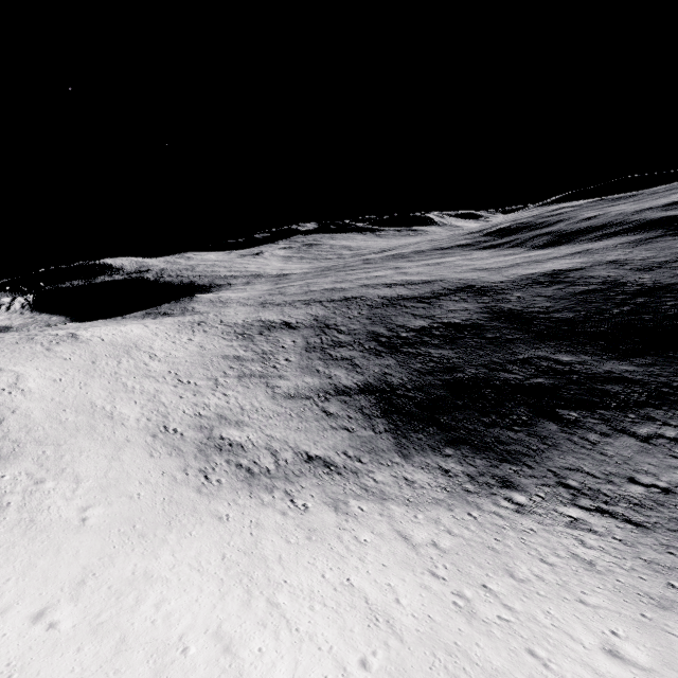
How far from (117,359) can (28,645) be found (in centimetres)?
3916

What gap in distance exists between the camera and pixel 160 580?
61.4 feet

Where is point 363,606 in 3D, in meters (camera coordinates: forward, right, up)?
(17.53, 1.29, -13.83)

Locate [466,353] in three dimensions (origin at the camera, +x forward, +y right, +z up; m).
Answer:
(50.12, 18.88, -2.11)

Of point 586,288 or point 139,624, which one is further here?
point 586,288

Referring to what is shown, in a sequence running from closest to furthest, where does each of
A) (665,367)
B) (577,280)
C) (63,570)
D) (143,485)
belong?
(63,570) < (143,485) < (665,367) < (577,280)

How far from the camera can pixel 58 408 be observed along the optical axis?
1334 inches

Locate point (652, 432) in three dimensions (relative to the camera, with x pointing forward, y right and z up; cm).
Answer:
(2948, 2723, -815)

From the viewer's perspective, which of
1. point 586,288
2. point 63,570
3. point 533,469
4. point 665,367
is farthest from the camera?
point 586,288

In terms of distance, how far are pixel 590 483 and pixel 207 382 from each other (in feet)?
139

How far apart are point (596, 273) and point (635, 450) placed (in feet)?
168

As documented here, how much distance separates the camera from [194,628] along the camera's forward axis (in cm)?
1568

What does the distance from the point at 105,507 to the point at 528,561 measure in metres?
28.4

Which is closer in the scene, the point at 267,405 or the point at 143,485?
the point at 143,485

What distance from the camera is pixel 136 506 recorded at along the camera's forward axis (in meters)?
24.8

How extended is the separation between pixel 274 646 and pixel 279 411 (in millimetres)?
26472

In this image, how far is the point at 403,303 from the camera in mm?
75625

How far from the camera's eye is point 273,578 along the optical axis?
19578 mm

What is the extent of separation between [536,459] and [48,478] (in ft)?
131

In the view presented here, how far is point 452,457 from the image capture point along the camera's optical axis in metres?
33.0

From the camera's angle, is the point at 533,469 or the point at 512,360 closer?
the point at 533,469

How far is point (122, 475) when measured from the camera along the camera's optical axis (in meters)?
27.8

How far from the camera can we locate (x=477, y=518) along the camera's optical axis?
2530cm
